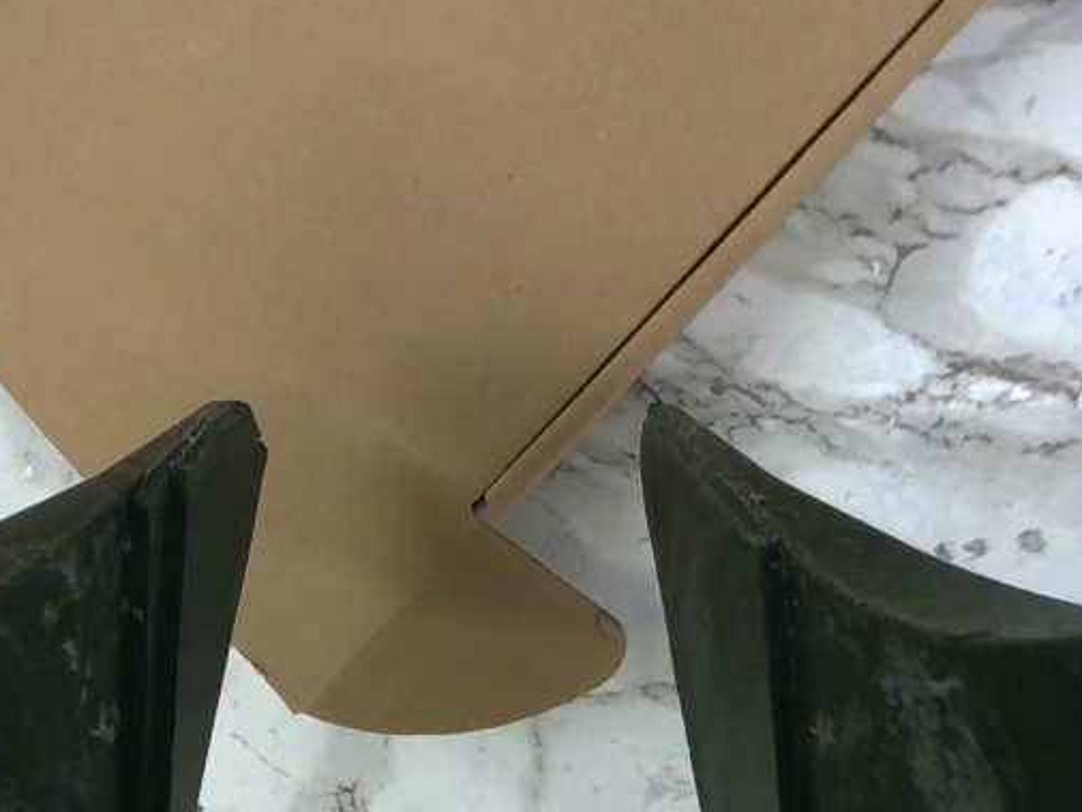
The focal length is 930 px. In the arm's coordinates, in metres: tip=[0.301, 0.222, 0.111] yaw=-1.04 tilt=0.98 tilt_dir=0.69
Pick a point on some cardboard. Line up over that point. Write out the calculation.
Cardboard: pixel (318, 93)
Going straight down, the gripper lands at: (497, 415)
Error right in the picture ≈ -0.037 m
Error up in the picture ≈ 0.067 m
Picture right, in the arm's axes = (cos(yaw), sin(yaw)) = (cos(-1.04), sin(-1.04)) = (0.506, -0.862)
Picture up, in the arm's axes = (-sin(yaw), cos(yaw)) = (0.862, 0.506)
Move = error right × picture right + error up × picture up = -0.037 × (0.506, -0.862) + 0.067 × (0.862, 0.506) = (0.039, 0.066) m
New position = tip + move = (0.301, 0.222) + (0.039, 0.066) = (0.340, 0.288) m
Length of the move = √(0.039² + 0.066²) = 0.077 m
Already lined up (within 0.02 m)? 0.077 ≥ 0.02, so no
